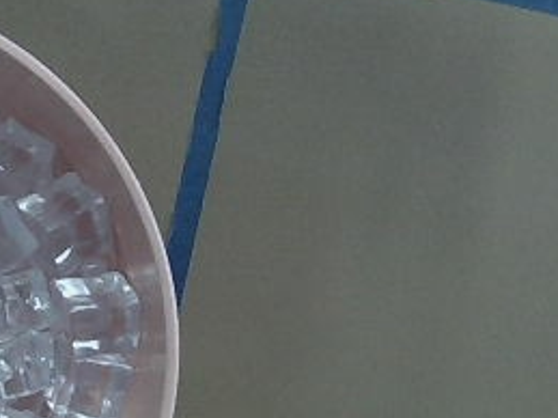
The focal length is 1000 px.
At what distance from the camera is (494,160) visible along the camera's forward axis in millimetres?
388

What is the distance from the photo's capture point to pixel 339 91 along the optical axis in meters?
0.382

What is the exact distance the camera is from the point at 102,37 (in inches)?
14.60

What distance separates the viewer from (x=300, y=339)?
37.3cm

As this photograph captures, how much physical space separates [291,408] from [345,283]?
5.1 centimetres

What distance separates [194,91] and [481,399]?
157mm

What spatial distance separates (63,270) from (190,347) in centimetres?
7.4

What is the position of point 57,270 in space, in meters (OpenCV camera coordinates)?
(-0.070, 0.019, 0.310)

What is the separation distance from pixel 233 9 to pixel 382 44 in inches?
2.22

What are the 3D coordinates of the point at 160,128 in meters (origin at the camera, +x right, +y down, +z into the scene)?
(-0.044, -0.030, 0.371)

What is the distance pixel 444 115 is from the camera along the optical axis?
1.269ft

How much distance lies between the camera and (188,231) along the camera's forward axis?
0.370 metres

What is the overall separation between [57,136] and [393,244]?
0.456ft

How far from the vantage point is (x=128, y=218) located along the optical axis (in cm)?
28.9

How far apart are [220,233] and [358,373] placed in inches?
2.89

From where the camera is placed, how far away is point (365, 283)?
37.8 cm

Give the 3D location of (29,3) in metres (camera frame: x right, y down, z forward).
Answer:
(-0.092, -0.076, 0.368)

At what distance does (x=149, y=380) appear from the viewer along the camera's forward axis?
29.2cm
